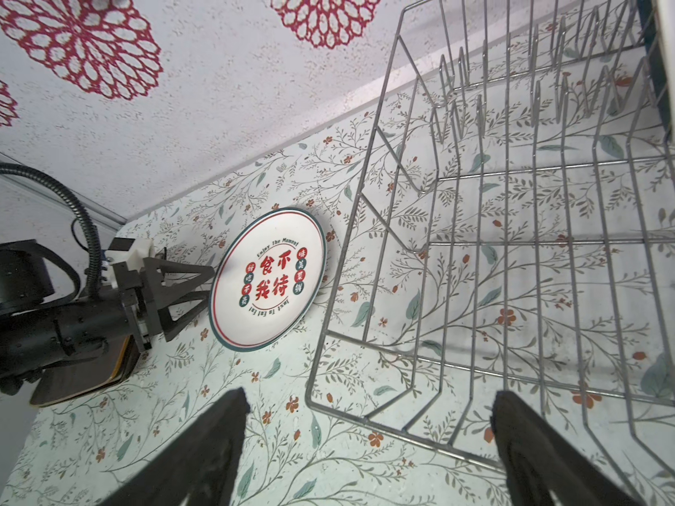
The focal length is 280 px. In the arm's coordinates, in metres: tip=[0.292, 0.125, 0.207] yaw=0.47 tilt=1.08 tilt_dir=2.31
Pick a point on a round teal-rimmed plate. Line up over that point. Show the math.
Round teal-rimmed plate: pixel (265, 285)
Going straight down, the gripper lands at: (469, 423)
Gap right in the image ≈ -0.254 m
Gap up in the image ≈ 0.166 m
Image right, in the arm's axes = (cos(yaw), sin(yaw)) = (cos(0.47), sin(0.47)) = (0.892, 0.453)
Image up, in the arm's axes = (-sin(yaw), cos(yaw)) = (-0.453, 0.892)
Move = gap right * image right + gap up * image up = -0.254 * (0.892, 0.453) + 0.166 * (-0.453, 0.892) = (-0.302, 0.033) m
Goal = tip + move = (0.292, 0.125) + (-0.302, 0.033) = (-0.010, 0.158) m
Length of the move = sqrt((-0.302)^2 + 0.033^2) = 0.304 m
Lined up to begin with (within 0.02 m)? 0.304 >= 0.02, so no
